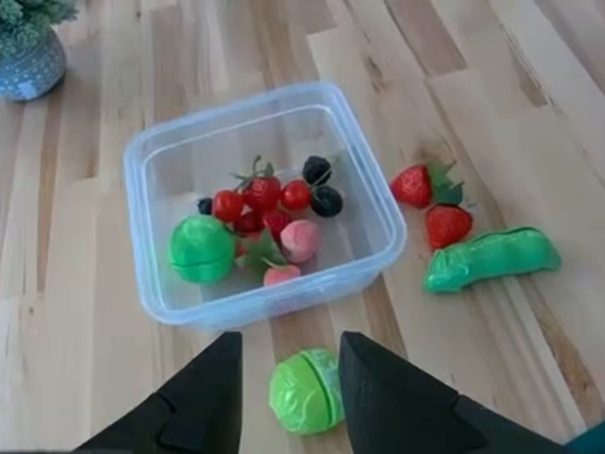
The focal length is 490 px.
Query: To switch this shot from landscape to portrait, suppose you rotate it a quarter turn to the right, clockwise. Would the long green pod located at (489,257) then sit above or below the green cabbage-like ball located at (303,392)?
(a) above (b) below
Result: (b) below
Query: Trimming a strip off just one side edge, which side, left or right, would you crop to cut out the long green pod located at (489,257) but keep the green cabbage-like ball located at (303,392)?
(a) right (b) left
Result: (a) right
